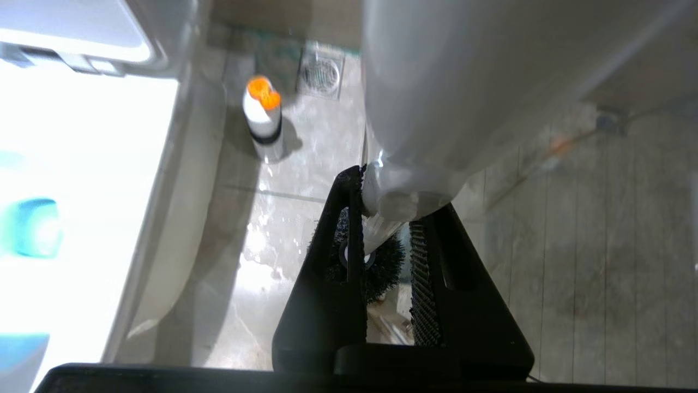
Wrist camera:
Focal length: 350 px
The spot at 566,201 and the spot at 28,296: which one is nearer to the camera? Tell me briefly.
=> Closer: the spot at 28,296
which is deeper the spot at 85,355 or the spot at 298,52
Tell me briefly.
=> My answer is the spot at 298,52.
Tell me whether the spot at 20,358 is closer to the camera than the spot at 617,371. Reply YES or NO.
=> YES.
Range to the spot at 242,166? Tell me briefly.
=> Looks like 75 centimeters.
